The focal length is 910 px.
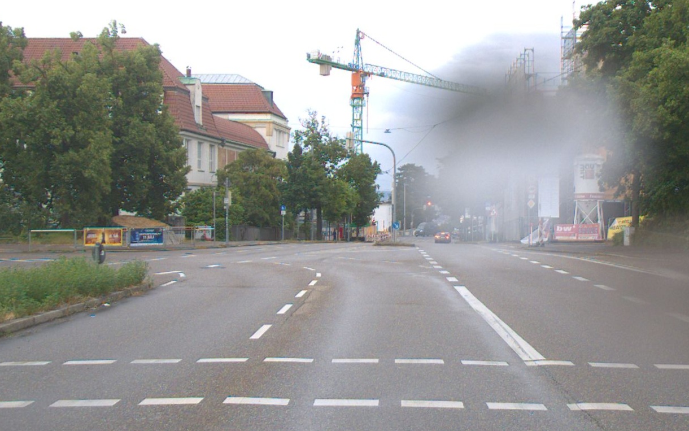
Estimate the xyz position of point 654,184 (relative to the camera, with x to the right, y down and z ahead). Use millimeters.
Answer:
(14521, -1366, 41747)

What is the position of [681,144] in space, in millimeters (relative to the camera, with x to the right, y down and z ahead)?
(14411, -2905, 37985)

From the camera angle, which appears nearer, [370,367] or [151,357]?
[370,367]

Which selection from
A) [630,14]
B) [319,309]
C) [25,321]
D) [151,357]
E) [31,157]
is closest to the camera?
[151,357]

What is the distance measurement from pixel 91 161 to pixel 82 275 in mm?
35929

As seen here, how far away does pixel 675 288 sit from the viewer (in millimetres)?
19734

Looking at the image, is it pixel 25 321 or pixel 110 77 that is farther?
pixel 110 77

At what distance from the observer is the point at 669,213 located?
43850 millimetres

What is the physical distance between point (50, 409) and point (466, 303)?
32.3 feet

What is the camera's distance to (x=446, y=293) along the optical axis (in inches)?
717

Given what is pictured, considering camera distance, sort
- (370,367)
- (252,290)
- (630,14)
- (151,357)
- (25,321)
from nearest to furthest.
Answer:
(370,367) < (151,357) < (25,321) < (252,290) < (630,14)

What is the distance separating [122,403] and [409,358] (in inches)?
129

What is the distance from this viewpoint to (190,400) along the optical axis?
7.51 m

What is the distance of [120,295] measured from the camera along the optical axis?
57.3 feet

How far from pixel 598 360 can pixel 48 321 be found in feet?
26.8

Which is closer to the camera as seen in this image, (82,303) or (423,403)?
(423,403)

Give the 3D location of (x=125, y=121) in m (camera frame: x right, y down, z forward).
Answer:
(-13.89, -5.75, 59.37)

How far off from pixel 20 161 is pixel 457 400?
56015 millimetres

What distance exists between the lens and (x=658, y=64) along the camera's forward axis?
37812 mm

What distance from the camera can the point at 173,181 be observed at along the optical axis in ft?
197

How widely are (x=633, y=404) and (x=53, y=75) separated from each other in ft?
156

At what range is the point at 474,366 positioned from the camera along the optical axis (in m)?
9.26

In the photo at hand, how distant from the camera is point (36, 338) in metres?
12.3
